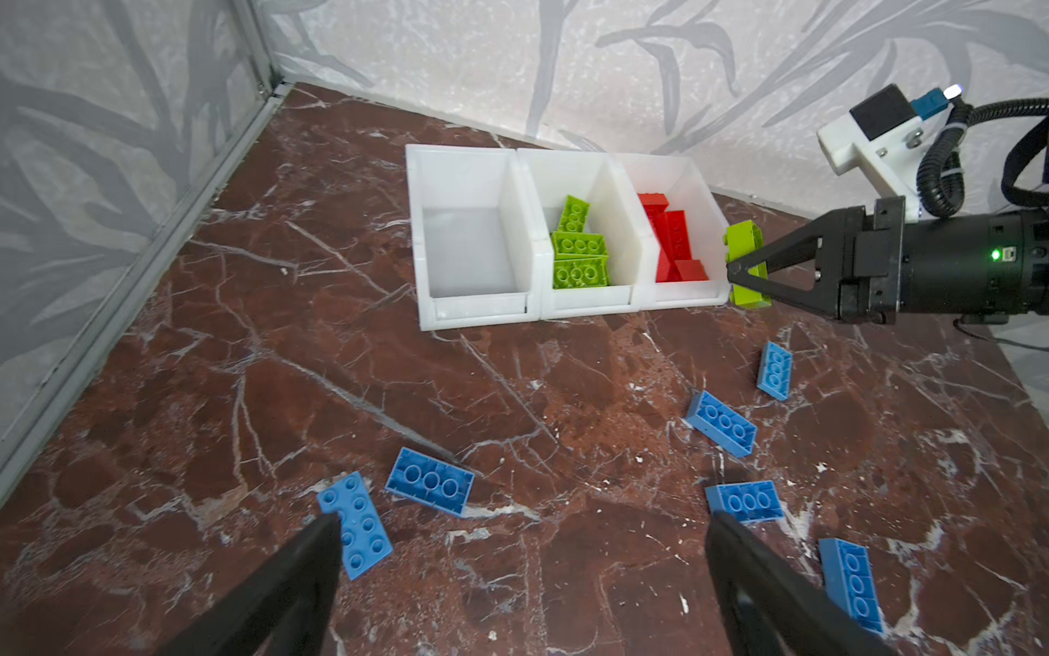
Left or right: which direction should I push the red bin at column 701, row 191 to widen its gap from the photo's centre line?
A) right
B) left
Answer: A)
Suppose the red bin at column 701, row 191 gets nudged to the right in the picture; would it end up more centred?
A) yes
B) no
Answer: B)
